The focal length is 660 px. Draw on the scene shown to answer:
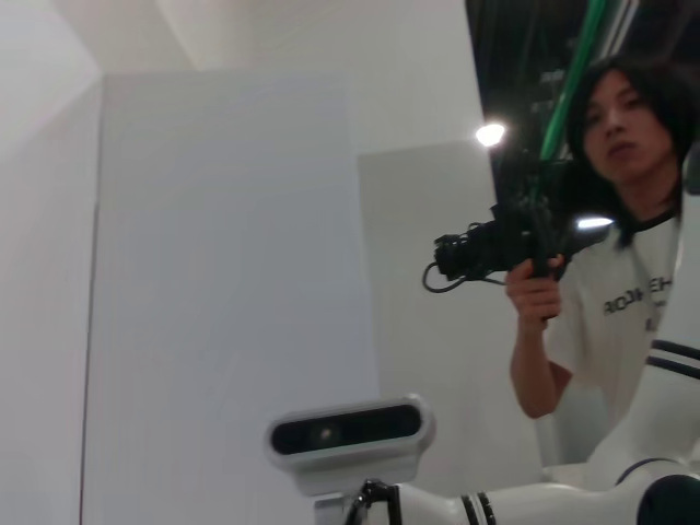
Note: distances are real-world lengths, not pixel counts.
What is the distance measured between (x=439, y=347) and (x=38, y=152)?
1179 millimetres

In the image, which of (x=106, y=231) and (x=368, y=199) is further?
(x=368, y=199)

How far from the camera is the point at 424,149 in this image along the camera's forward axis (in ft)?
6.717

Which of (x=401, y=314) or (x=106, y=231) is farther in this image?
(x=401, y=314)

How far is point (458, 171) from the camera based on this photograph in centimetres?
200.1

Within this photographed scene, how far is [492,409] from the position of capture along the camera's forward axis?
164.7 centimetres

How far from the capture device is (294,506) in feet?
2.690

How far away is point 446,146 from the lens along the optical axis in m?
2.043

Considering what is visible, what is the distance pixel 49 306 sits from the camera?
0.828m

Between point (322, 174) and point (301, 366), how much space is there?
30.3cm

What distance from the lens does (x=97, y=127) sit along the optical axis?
1.038 m

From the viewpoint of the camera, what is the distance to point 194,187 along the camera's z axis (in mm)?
1009

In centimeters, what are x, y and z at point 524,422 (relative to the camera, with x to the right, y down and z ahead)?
(44.3, 38.3, 163.4)

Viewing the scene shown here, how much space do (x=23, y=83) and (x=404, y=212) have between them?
127.0 centimetres

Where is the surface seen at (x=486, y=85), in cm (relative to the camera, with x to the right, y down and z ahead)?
(93.5, -117.6, 437.4)

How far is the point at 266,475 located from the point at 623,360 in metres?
0.637

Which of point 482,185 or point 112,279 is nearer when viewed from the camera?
point 112,279

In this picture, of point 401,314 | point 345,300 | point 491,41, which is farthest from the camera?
point 491,41

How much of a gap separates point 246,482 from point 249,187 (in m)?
0.427

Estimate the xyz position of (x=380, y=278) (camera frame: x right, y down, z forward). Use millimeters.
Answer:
(106, 36, 1897)

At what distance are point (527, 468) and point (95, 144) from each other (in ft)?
3.833

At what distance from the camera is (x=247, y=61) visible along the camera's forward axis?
7.454 feet

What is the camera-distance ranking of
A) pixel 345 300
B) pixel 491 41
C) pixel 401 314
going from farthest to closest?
pixel 491 41
pixel 401 314
pixel 345 300
